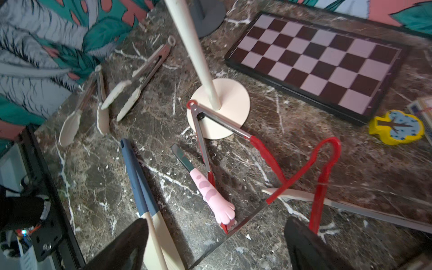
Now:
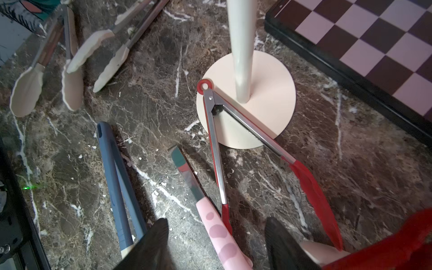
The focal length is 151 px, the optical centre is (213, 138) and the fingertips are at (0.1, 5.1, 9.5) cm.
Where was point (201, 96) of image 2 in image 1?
[189, 110]
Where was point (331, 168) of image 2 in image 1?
[278, 139]
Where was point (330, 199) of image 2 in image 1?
[281, 160]
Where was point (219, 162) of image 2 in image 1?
[205, 149]
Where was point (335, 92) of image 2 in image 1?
[274, 94]
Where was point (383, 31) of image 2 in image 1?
[289, 56]
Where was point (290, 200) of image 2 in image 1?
[255, 166]
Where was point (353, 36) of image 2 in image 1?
[274, 60]
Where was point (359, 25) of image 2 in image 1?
[276, 54]
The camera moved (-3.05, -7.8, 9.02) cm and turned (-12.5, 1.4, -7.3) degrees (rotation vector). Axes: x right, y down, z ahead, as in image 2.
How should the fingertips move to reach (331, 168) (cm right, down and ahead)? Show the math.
In image 1: (278, 139)
Lens distortion: small
Corrected for the turn = (278, 139) rotated by (12.5, -1.4, 7.3) degrees = (276, 114)
Shift in x = 276 - 331 = -55 px
Pixels from centre = 276 - 213 = 63 px
Depth = (focal length * move right - pixels from centre * move ahead) / shift = (151 * (-3.05) - 63 * 9.02) / (-55) = (-460.55 - 568.26) / (-55) = -1028.81 / (-55) = 18.7 cm
Right of the camera ~ 14.5 cm
Down from the camera ~ 3.4 cm
Offset = (right, down, depth) - fingertips = (14.5, 3.4, 18.7) - (0.1, 5.1, 9.5) = (14.4, -1.7, 9.2) cm
If I closed now, would that point be between the fingertips? no
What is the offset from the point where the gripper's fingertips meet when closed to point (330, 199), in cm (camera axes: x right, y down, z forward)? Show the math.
In image 1: (281, 160)
Lens distortion: small
Corrected for the turn = (281, 160) rotated by (12.5, -1.4, 7.3) degrees = (275, 135)
Shift in y = 135 - 199 = -64 px
Pixels from centre = 135 - 138 = -3 px
Depth = (focal length * move down - pixels from centre * move ahead) / shift = (151 * (-7.8) - (-3) * 9.02) / (-64) = (-1177.8 - (-27.06)) / (-64) = -1150.74 / (-64) = 18.0 cm
Right of the camera ~ 13.9 cm
Down from the camera ~ 6.8 cm
Offset = (right, down, depth) - fingertips = (13.9, 6.8, 18.0) - (0.1, 5.1, 9.5) = (13.8, 1.7, 8.5) cm
If I closed now, would that point be between the fingertips? no
